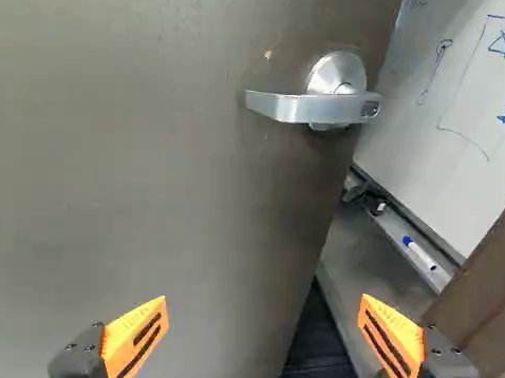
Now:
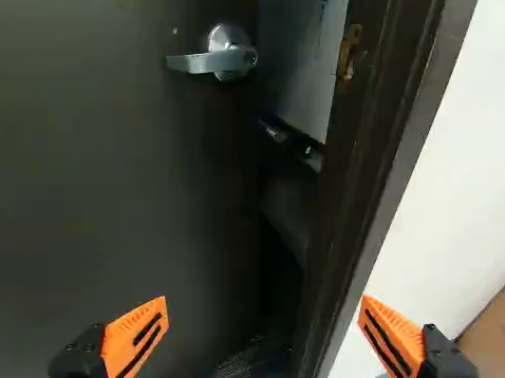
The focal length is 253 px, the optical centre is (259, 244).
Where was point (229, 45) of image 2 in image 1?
[339, 86]
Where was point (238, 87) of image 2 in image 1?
[332, 139]
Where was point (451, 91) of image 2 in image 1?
out of view
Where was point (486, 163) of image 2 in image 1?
out of view
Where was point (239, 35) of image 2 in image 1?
[356, 72]
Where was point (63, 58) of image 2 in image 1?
[95, 77]
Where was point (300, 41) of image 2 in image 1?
[403, 81]
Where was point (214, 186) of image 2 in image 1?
[268, 252]
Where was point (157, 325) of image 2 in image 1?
on the gripper
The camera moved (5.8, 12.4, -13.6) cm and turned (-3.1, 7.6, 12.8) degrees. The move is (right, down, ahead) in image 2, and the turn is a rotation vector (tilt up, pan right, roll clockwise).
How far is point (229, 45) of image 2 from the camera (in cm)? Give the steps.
In image 1: (339, 86)
Lens distortion: small
With the camera's turn undone = (339, 86) rotated by (3.1, -7.6, -12.8) degrees = (267, 60)
Parallax in x = 267 - 229 = 38 px
Pixels from centre = 267 - 259 = 8 px
Depth = (focal length * move right - pixels from centre * move ahead) / parallax = (253 * 5.8 - 8 * (-13.6)) / 38 = (1467.4 - (-108.8)) / 38 = 1576.2 / 38 = 41.5 cm
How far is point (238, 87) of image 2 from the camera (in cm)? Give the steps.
In image 1: (332, 139)
Lens distortion: small
With the camera's turn undone = (332, 139) rotated by (3.1, -7.6, -12.8) degrees = (272, 115)
Parallax in x = 272 - 238 = 34 px
Pixels from centre = 272 - 259 = 13 px
Depth = (focal length * move right - pixels from centre * move ahead) / parallax = (253 * 5.8 - 13 * (-13.6)) / 34 = (1467.4 - (-176.8)) / 34 = 1644.2 / 34 = 48.4 cm
